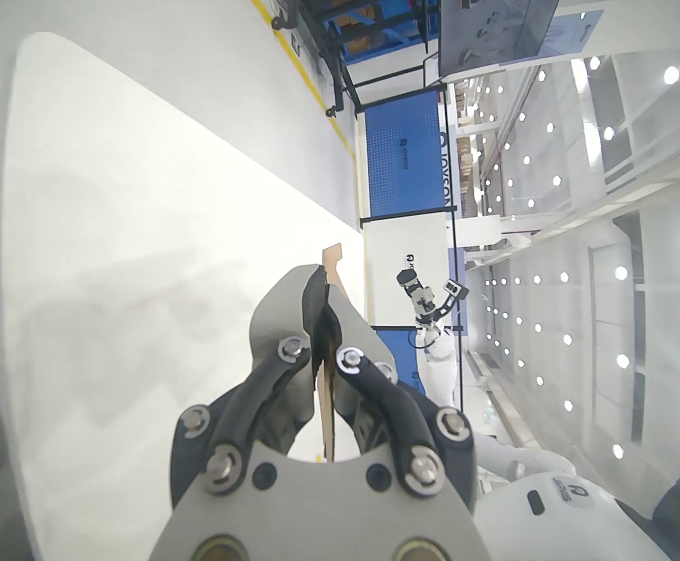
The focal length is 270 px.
- Along the optical axis, what's the offset from the surface at column 542, row 13 to the surface at column 478, row 325?
- 17.0 feet
- Say the depth of the surface at column 383, row 260.
- 11.8 feet
- Ranking the surface at column 259, row 201 and the surface at column 593, row 250 by distance from the camera, which comes out farther?
- the surface at column 593, row 250
- Which is the more distant of the surface at column 372, row 265 and the surface at column 470, row 49?
- the surface at column 372, row 265
- Distance between the surface at column 259, row 201 and the surface at column 478, row 325 please
- 25.4 feet
- In three-dimensional space, how far apart are the surface at column 383, row 260 and the surface at column 542, row 13?
- 8.6 feet
